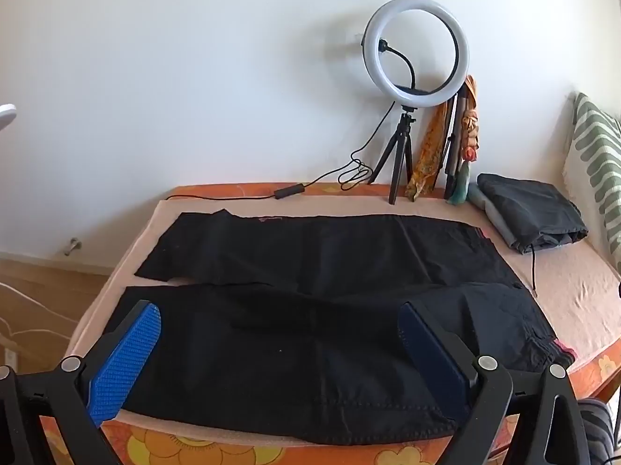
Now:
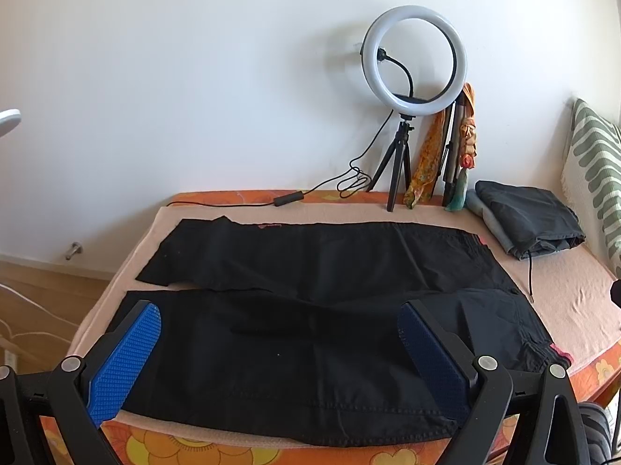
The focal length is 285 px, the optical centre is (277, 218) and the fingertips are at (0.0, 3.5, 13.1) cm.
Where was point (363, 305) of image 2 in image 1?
[365, 299]
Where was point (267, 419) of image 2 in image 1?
[268, 417]
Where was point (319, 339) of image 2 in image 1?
[320, 334]
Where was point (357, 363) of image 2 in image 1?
[360, 359]
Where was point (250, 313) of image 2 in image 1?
[250, 307]
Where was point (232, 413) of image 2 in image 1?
[233, 411]
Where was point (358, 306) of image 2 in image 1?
[360, 300]
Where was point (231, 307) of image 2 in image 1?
[230, 302]
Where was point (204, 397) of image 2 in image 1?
[204, 395]
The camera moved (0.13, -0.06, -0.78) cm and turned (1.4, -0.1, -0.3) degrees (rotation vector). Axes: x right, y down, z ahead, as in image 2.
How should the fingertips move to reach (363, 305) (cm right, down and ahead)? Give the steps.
Same point in image 1: (365, 299)
Lens distortion: small
Without the rotation = (365, 299) rotated by (-1.4, 0.1, 0.3) degrees = (366, 307)
Parallax in x = 366 − 363 = 3 px, too small to triangulate
Estimated depth ≈ 33.0 cm
Right of the camera ≈ 10.8 cm
Down from the camera ≈ 10.9 cm
Offset = (right, down, depth) − fingertips = (10.8, 10.9, 33.0) − (0.0, 3.5, 13.1) = (10.8, 7.4, 19.9) cm
Is that point where the fingertips would close? no
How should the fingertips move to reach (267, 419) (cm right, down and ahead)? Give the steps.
Same point in image 1: (268, 417)
Lens distortion: too large to triangulate
Estimated depth ≈ 22.4 cm
Right of the camera ≈ -0.9 cm
Down from the camera ≈ 19.5 cm
Offset = (right, down, depth) − fingertips = (-0.9, 19.5, 22.4) − (0.0, 3.5, 13.1) = (-0.9, 16.0, 9.3) cm
Is that point where the fingertips would close? no
